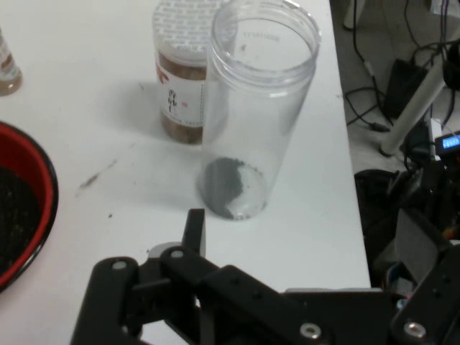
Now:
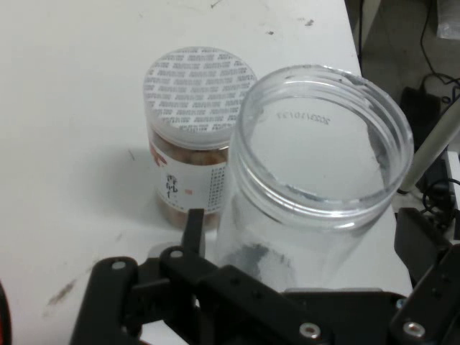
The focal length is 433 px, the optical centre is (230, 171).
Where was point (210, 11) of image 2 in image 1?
out of view
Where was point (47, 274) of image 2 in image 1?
[77, 168]
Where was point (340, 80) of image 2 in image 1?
[281, 5]
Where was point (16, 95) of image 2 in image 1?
[49, 37]
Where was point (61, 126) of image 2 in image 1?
[85, 62]
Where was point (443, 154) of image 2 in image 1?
[426, 120]
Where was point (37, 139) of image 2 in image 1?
[66, 71]
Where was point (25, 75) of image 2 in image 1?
[55, 22]
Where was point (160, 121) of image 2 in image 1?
[164, 42]
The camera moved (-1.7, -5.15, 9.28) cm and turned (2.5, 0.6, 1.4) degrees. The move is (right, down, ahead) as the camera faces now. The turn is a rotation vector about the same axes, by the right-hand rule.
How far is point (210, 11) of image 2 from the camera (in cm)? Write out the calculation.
In image 1: out of view, so can't triangulate
Depth by eye ~ 45.8 cm
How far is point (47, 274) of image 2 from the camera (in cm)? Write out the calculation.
In image 1: (77, 168)
Lens distortion: small
With the camera's turn undone = (77, 168) rotated by (-2.5, -0.6, -1.4) degrees = (72, 191)
Parallax in y = 191 - 274 = -83 px
Pixels from centre = 191 - 171 = 20 px
Depth = (focal length * move down - pixels from centre * move ahead) / parallax = (433 * (-5.15) - 20 * 9.28) / (-83) = (-2229.95 - 185.6) / (-83) = -2415.55 / (-83) = 29.1 cm
